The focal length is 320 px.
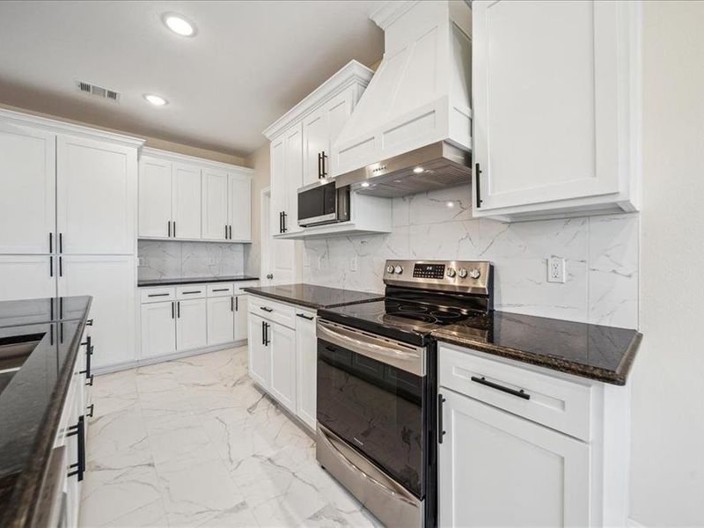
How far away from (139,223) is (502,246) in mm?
3933

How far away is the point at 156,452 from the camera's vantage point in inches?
84.4

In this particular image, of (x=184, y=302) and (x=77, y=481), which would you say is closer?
(x=77, y=481)

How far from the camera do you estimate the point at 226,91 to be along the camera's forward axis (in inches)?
122

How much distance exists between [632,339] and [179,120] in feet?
14.3

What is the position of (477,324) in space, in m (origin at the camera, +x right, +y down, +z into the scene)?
(0.58, 0.28, 1.47)

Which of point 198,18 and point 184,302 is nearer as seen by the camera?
point 198,18

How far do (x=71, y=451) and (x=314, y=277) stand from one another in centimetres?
221

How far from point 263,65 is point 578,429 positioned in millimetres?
3062

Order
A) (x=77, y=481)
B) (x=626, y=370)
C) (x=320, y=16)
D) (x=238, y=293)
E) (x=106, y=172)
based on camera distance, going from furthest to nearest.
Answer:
(x=238, y=293) → (x=106, y=172) → (x=320, y=16) → (x=77, y=481) → (x=626, y=370)

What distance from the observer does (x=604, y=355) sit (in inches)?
39.5

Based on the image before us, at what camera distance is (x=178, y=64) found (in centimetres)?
269

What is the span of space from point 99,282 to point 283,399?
8.01 feet

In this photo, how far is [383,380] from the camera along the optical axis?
1.50 meters

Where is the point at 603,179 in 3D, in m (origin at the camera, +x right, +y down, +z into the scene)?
(0.90, -0.30, 1.11)

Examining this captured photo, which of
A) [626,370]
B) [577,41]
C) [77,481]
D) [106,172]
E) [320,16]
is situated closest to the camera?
[626,370]

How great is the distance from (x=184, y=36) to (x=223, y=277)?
306cm

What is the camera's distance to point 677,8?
1200 mm

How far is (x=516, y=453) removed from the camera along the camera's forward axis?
3.61 ft

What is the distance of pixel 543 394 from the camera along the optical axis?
103 centimetres

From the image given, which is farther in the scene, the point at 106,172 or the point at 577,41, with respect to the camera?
the point at 106,172

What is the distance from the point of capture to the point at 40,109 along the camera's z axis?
11.5 ft

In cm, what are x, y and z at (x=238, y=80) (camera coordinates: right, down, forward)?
(-99, -161, 290)
